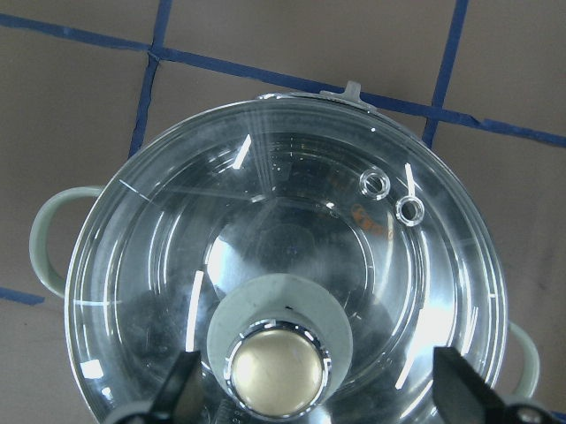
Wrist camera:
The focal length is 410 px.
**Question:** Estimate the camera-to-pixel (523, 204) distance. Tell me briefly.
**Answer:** Maybe 13.8 inches.

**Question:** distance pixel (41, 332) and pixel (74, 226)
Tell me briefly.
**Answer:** I get 4.1 inches.

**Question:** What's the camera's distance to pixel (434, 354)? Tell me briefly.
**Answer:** Roughly 5.7 inches from the viewpoint.

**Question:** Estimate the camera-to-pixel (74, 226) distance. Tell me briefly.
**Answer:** 14.4 inches from the camera.

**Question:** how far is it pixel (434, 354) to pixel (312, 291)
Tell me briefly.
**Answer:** approx 2.4 inches

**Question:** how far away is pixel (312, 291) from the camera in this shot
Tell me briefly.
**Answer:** 7.5 inches.

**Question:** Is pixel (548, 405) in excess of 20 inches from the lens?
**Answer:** no

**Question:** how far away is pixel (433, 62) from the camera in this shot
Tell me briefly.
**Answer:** Roughly 13.5 inches from the viewpoint.

